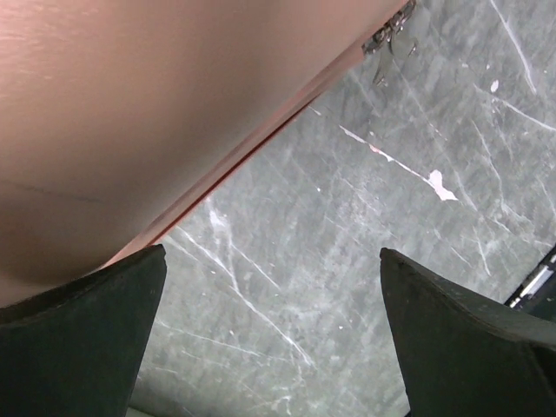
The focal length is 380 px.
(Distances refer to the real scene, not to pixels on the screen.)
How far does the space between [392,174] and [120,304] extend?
23.6cm

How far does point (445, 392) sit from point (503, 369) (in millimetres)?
29

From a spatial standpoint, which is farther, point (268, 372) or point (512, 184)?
point (268, 372)

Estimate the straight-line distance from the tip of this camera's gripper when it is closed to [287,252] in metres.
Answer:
0.167

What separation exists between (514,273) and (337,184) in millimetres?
183

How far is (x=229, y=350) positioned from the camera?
34.6 centimetres

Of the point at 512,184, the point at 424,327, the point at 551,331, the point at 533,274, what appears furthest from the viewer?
the point at 533,274

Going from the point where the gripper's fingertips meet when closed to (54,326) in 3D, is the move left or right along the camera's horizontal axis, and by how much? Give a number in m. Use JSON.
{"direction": "left", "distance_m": 0.045}

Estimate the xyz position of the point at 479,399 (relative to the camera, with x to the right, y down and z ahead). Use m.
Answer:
(0.040, 0.038, 0.073)

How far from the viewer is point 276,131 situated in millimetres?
285

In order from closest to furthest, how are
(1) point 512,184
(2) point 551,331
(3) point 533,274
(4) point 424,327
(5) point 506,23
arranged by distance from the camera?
(2) point 551,331
(4) point 424,327
(5) point 506,23
(1) point 512,184
(3) point 533,274

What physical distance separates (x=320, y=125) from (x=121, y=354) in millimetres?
215

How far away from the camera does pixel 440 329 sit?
0.298 feet

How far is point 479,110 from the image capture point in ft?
0.920

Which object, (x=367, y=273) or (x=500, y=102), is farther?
(x=367, y=273)

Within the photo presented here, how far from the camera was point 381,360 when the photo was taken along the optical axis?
1.160 ft

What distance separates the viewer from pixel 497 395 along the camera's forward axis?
0.067 metres

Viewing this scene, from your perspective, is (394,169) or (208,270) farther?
(208,270)

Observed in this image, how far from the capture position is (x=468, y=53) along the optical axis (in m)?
0.267

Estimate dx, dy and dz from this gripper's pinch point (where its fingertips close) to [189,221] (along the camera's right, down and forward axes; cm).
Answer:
(-6.8, -0.8, 15.7)

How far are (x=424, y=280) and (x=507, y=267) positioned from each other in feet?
0.898

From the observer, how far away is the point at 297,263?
31.8 centimetres

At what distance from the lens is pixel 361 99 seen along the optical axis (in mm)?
277

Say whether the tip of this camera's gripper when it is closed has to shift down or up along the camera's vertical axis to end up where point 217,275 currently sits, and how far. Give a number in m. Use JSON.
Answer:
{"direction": "down", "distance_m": 0.039}

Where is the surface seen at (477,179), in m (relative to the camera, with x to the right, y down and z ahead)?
(0.161, -0.024, 0.298)

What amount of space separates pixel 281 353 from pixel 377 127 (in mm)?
219

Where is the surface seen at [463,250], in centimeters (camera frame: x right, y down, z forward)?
(16.0, 3.6, 31.8)
